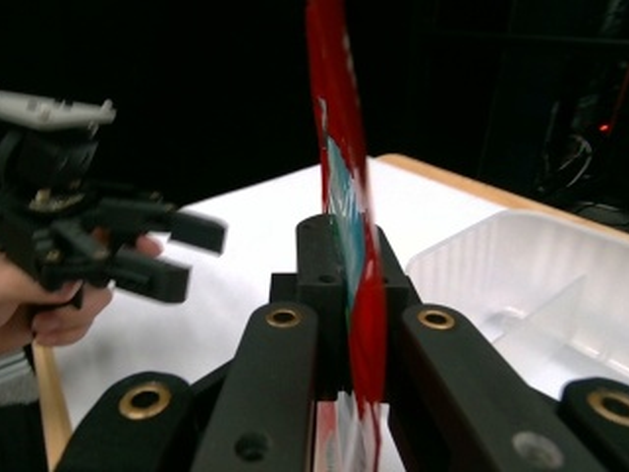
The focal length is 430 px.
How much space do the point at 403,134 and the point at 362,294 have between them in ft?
5.473

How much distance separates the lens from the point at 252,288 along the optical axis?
41.6cm

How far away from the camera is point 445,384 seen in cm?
5.9

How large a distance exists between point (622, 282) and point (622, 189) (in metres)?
1.871

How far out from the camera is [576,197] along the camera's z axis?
6.208ft

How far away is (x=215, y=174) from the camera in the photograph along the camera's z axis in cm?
131.7

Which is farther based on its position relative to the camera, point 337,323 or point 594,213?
point 594,213

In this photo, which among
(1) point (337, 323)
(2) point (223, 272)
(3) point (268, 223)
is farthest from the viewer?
(3) point (268, 223)

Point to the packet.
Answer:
(346, 197)

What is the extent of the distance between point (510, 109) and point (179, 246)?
124.6 cm

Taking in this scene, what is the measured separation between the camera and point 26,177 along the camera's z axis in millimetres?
245

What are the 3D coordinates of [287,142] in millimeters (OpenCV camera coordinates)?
(-91, -320, 1460)

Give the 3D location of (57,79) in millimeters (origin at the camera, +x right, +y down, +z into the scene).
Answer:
(-577, -352, 932)

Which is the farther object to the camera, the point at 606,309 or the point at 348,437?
the point at 606,309

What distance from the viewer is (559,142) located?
1.820 m

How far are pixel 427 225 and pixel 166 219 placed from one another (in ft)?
1.032

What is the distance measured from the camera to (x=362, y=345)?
0.070 meters

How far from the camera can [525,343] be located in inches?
10.95
